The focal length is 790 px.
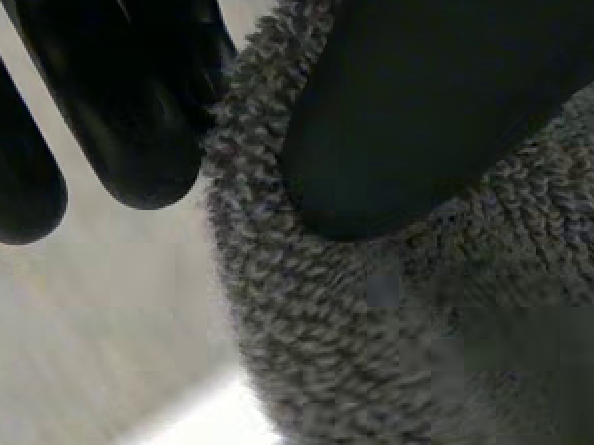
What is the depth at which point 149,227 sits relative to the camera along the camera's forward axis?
0.67m

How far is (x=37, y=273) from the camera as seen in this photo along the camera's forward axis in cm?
64.9

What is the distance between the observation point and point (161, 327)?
2.218ft

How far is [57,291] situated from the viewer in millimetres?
654

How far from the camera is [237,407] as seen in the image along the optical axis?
60.9 cm

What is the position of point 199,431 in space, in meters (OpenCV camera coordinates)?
(-0.076, 0.162, 0.604)

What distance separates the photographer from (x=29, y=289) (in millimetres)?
648

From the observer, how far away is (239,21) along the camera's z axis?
0.67 m

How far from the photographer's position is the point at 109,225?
660 mm

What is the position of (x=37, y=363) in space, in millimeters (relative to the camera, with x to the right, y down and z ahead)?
(-220, 120, 654)

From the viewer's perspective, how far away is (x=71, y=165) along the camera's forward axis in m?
0.65
